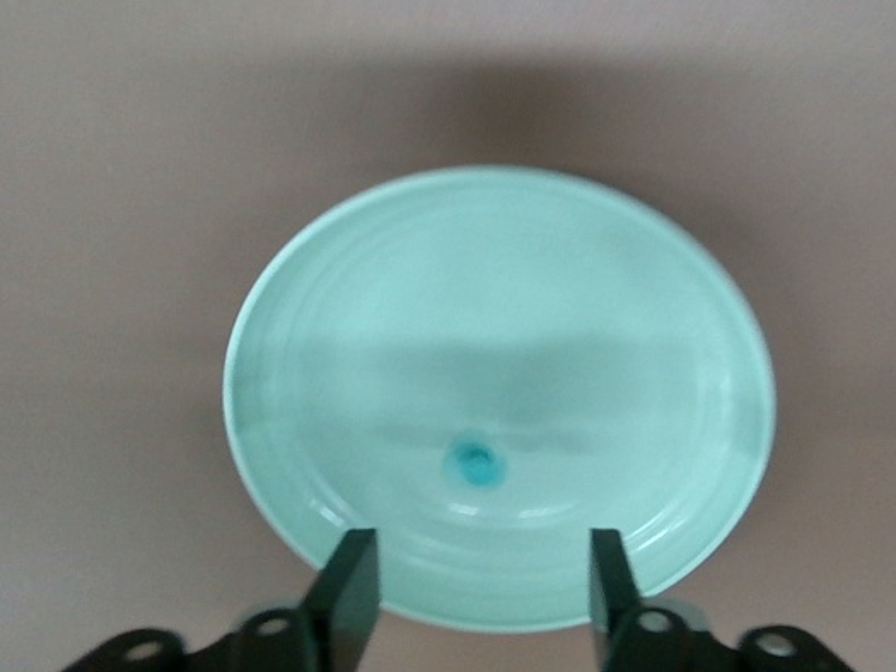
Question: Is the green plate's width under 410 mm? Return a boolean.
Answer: true

